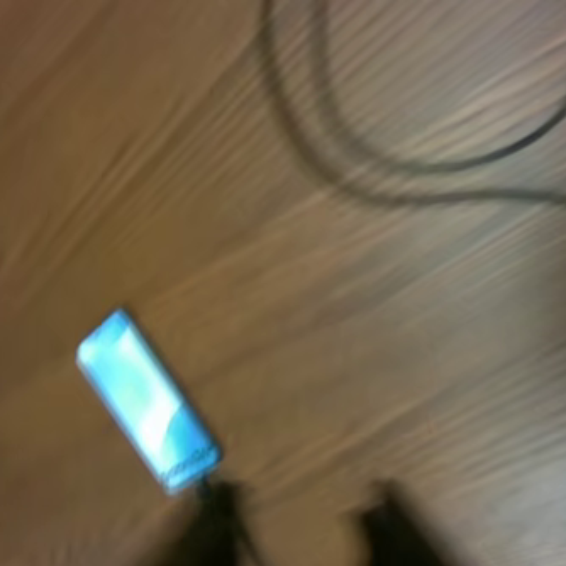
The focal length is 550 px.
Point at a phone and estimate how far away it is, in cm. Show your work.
Position in the image: (146, 404)
Edge pixels: (96, 328), (199, 480)
Span in the image = √((199 − 96)² + (480 − 328)²) = 184 px
Actual span ≈ 16.4 cm
Depth = focal length × actual span / span in the image = 550 × 16.4 / 184 = 49.0 cm
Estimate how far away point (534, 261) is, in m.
0.349
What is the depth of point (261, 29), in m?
0.381
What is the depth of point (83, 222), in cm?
47.8
